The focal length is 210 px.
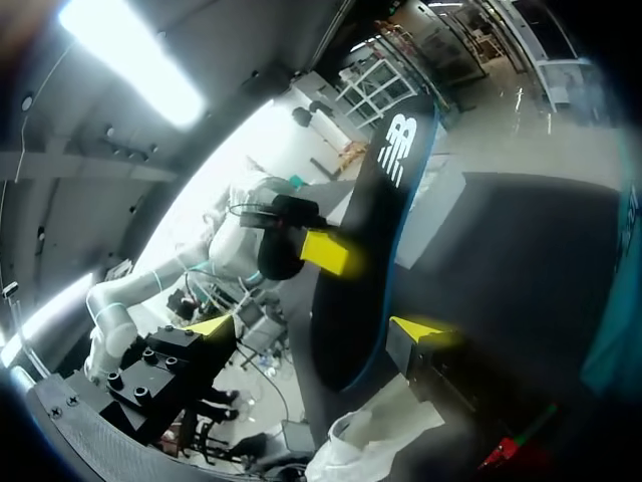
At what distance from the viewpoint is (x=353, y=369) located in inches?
5.66

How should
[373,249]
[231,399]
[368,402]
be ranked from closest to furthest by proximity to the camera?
1. [373,249]
2. [368,402]
3. [231,399]

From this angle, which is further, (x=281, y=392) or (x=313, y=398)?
(x=281, y=392)

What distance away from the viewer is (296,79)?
3.984 m

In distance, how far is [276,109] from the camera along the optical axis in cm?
416.4

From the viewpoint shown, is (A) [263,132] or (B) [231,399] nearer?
(B) [231,399]

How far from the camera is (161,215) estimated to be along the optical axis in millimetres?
4112

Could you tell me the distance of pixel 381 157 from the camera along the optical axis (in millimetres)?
145

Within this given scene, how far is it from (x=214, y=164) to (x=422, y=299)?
494.8 cm

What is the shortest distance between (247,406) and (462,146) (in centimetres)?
366.8

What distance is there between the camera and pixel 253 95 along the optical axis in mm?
3891

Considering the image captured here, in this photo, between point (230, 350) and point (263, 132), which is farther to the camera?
point (263, 132)

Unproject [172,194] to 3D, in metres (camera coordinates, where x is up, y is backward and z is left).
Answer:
(1.146, -4.082, 3.337)

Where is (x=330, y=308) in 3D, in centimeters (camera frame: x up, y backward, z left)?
(-5.6, -17.6, -1.4)

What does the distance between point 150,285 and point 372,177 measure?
2.229 feet

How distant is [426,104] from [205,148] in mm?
5093

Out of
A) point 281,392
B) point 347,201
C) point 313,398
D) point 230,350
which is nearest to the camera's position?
point 230,350

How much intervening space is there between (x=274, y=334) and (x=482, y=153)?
2.844m

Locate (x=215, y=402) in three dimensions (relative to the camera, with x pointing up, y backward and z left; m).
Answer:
(-1.679, -1.588, 1.046)

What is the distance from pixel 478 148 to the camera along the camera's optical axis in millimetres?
1588

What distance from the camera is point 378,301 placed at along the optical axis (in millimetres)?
132

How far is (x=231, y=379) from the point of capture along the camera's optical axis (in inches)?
83.77

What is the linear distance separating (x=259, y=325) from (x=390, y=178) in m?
2.046
